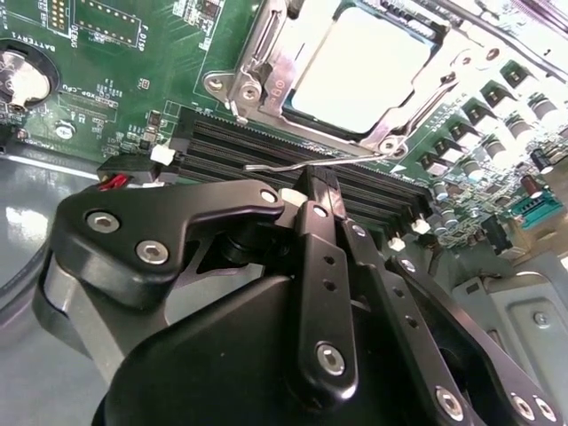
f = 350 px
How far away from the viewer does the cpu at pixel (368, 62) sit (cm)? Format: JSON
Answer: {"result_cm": 12.8}
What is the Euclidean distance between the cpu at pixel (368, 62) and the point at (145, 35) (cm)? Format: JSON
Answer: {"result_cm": 8.0}
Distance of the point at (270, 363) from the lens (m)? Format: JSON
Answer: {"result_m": 0.066}
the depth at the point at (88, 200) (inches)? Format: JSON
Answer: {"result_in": 3.0}
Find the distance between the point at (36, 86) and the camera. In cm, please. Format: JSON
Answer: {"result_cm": 12.8}
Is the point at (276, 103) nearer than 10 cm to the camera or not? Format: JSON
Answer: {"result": false}
